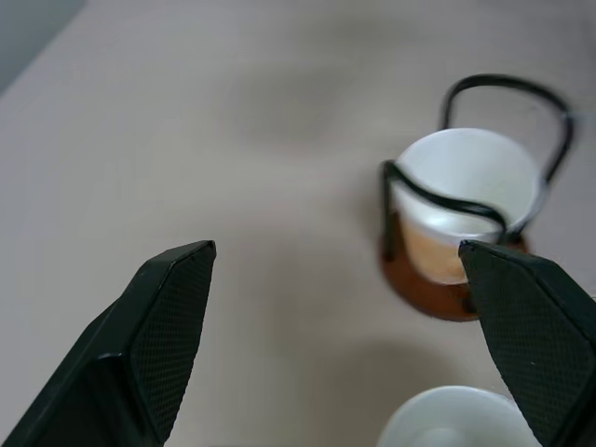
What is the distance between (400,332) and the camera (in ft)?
0.856

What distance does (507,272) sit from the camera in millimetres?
80

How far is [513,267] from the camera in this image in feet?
0.256

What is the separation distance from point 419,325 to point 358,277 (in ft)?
0.187

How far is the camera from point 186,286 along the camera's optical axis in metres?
0.081

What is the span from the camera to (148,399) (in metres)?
0.063

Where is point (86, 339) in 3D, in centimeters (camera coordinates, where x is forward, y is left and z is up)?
(6.1, 3.6, -1.9)

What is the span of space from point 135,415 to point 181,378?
0.57 inches

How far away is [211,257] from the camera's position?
0.336 feet

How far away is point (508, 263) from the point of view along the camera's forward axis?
0.080 metres

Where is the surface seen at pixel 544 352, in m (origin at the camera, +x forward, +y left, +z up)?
(0.068, -0.047, -0.024)

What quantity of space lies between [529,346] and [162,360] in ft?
0.236

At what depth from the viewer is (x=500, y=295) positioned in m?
0.083

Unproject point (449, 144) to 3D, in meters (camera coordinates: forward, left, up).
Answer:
(0.217, -0.090, 0.048)

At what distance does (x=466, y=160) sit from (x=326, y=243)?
131 mm

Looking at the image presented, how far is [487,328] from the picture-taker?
0.292 ft

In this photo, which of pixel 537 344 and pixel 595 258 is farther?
pixel 595 258

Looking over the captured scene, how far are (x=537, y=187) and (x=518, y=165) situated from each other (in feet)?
0.061

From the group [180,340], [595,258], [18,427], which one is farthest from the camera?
[595,258]

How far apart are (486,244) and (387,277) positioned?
19.2cm

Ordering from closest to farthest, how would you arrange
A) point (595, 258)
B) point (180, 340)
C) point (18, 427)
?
1. point (18, 427)
2. point (180, 340)
3. point (595, 258)

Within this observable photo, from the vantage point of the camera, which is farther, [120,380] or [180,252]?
[180,252]
